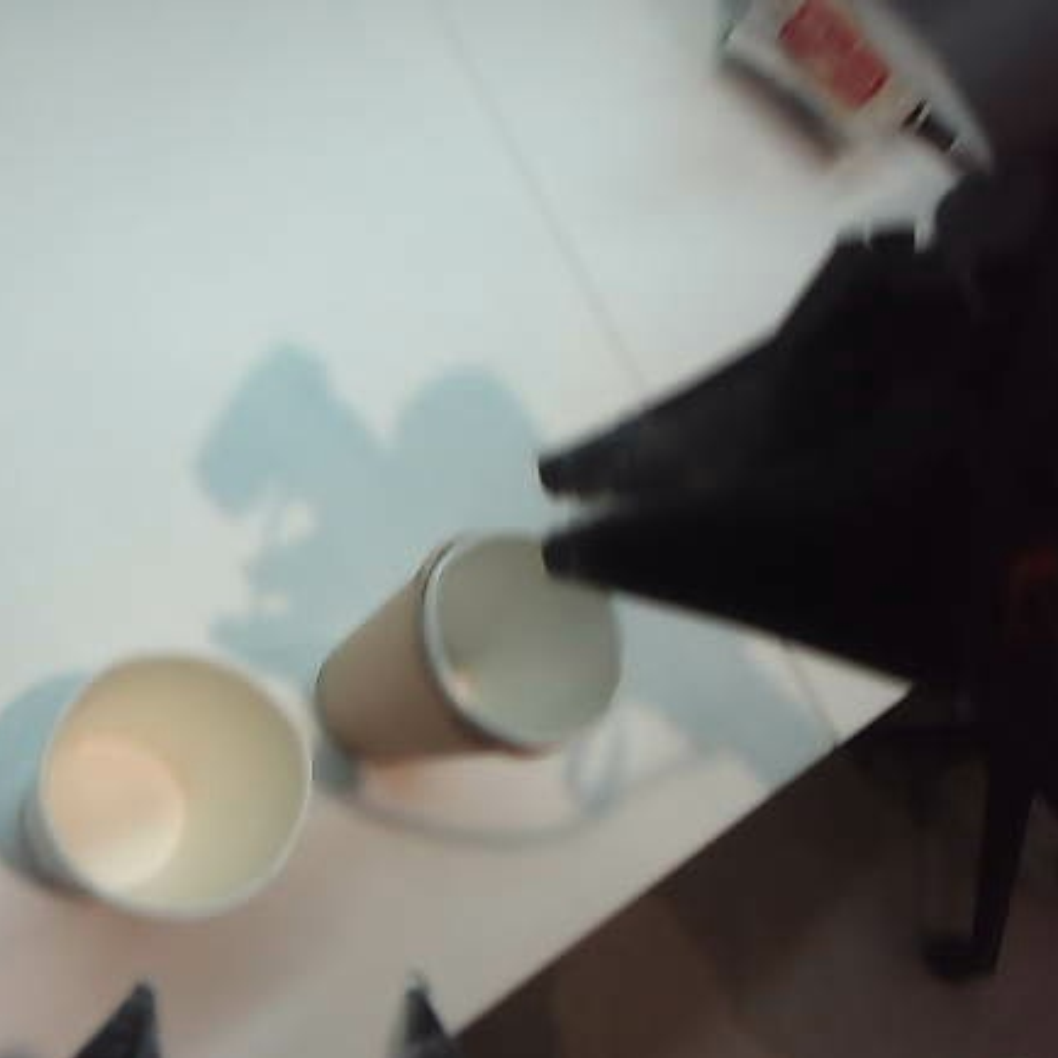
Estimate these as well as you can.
Give an estimate of the overall length of the cup @ [493, 656]. (in cm) 10.4
For the cup @ [493, 656], is its width over 10 cm? (Y/N) N
What's the depth to the cup @ [493, 656], in cm? 39.4
